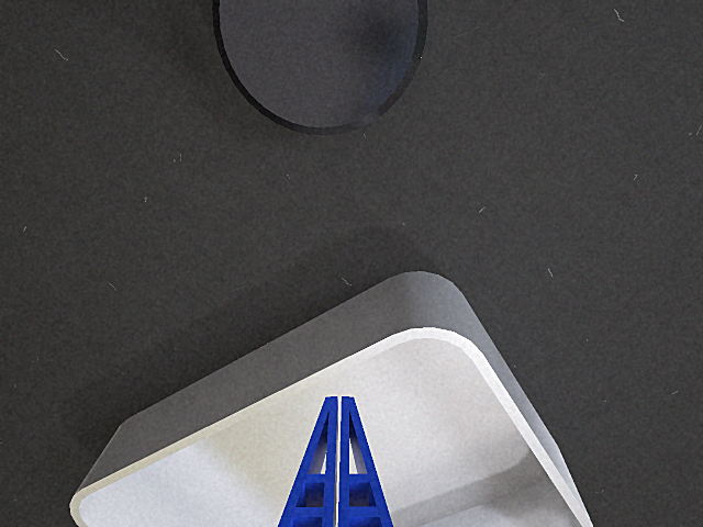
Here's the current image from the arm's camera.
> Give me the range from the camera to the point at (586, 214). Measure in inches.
about 9.5 inches
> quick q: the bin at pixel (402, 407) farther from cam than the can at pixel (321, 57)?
yes
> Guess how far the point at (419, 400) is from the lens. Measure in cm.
about 29.9 centimetres
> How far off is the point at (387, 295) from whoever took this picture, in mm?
about 247 millimetres
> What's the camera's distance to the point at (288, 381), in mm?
about 234 millimetres
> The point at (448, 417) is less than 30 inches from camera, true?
yes
